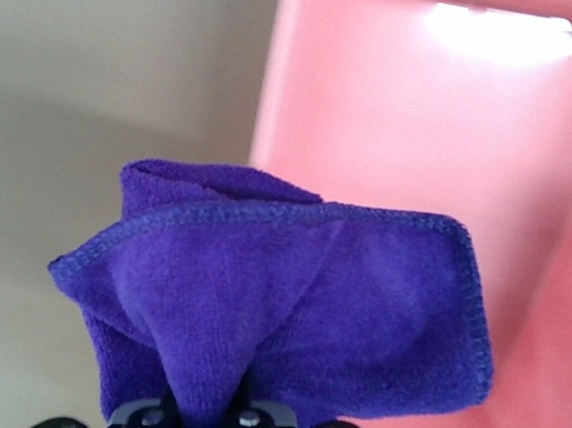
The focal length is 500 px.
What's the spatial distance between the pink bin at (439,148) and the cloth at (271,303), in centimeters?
~24.9 centimeters
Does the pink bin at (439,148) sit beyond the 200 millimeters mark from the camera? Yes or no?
Yes
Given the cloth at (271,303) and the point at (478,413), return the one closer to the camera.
The cloth at (271,303)
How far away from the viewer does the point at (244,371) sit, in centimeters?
~13.7 centimeters
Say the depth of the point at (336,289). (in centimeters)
~15.0 centimeters
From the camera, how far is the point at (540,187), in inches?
~14.3 inches
